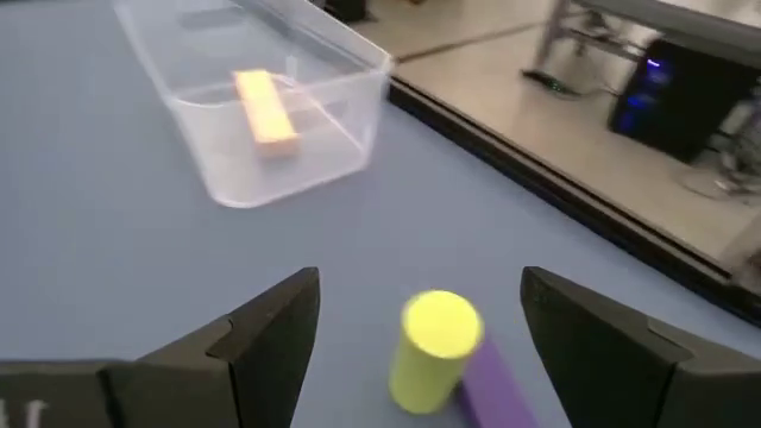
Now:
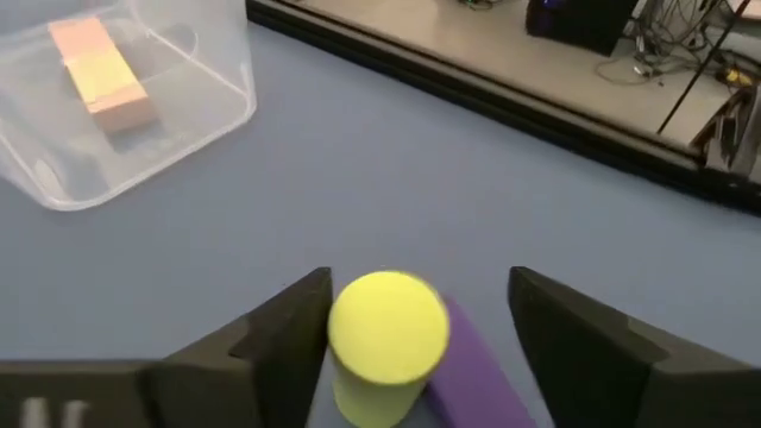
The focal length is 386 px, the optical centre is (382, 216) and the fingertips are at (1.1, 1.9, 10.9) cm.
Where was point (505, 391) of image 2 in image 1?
[524, 407]
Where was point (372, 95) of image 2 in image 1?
[460, 169]
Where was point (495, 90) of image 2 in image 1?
[559, 183]
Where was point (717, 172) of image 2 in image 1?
[744, 291]
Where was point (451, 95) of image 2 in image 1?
[522, 180]
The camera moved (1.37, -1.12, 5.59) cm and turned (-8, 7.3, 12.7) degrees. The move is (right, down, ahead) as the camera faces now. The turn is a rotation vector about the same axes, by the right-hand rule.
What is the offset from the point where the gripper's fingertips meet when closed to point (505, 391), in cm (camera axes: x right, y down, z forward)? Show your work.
In image 1: (524, 407)
Lens distortion: small
Corrected for the turn = (524, 407) rotated by (8, -7.3, -12.7) degrees = (494, 311)
Parallax in y = 311 − 391 = -80 px
Pixels from centre = 311 − 216 = 95 px
Depth = (focal length × move down − pixels from centre × move ahead) / parallax = (386 × (-1.12) − 95 × 5.59) / (-80) = (-432.32 − 531.05) / (-80) = -963.37 / (-80) = 12.0 cm
Right of the camera = (x − centre x) × depth / focal length = (505 − 382) × 12.0 / 386 = 3.8 cm
Down from the camera = (y − centre y) × depth / focal length = (391 − 216) × 12.0 / 386 = 5.4 cm
Offset = (right, down, depth) − fingertips = (3.8, 5.4, 12.0) − (1.1, 1.9, 10.9) = (2.7, 3.5, 1.1) cm
Between the fingers? no
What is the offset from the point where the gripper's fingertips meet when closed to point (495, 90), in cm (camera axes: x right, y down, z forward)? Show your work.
In image 1: (559, 183)
Lens distortion: small
Corrected for the turn = (559, 183) rotated by (8, -7.3, -12.7) degrees = (490, 98)
Parallax in y = 98 − 90 = 8 px, too small to triangulate
Depth by eye ≈ 22.9 cm
Right of the camera = (x − centre x) × depth / focal length = (495 − 382) × 22.9 / 386 = 6.7 cm
Down from the camera = (y − centre y) × depth / focal length = (90 − 216) × 22.9 / 386 = -7.5 cm
Offset = (right, down, depth) − fingertips = (6.7, -7.5, 22.9) − (1.1, 1.9, 10.9) = (5.6, -9.4, 12.0) cm
Between the fingers? no
